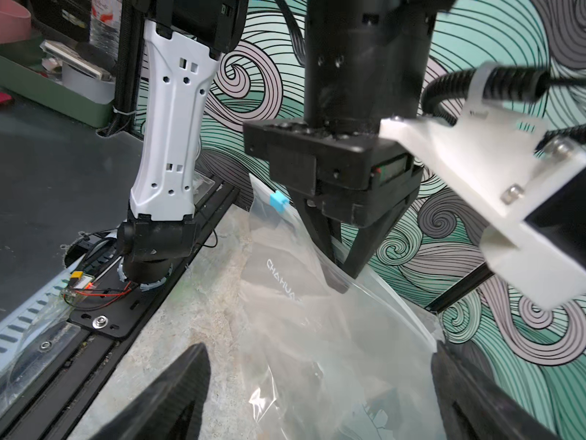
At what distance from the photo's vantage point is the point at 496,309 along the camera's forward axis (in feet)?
2.044

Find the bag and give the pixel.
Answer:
(326, 323)

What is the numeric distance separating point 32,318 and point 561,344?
920 mm

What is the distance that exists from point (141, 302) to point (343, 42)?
1.440ft

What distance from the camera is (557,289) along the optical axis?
7.7 centimetres

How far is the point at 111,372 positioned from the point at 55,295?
0.403ft

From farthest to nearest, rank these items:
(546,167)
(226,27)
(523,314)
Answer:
(523,314) → (226,27) → (546,167)

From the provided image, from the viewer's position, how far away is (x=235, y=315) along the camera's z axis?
0.467 metres

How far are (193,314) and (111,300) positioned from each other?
11.2 centimetres

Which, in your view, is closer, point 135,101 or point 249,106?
point 249,106

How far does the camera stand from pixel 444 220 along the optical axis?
64.5 cm

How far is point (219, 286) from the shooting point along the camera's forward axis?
1.608 feet

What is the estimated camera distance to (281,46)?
19.81 inches

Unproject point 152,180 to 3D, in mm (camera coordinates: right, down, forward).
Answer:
(-161, -43, 310)

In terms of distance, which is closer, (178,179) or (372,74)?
(372,74)

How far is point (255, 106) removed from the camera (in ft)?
1.885

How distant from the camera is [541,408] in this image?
456 millimetres

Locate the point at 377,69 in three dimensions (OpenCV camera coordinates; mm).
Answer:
(34, -56, 94)
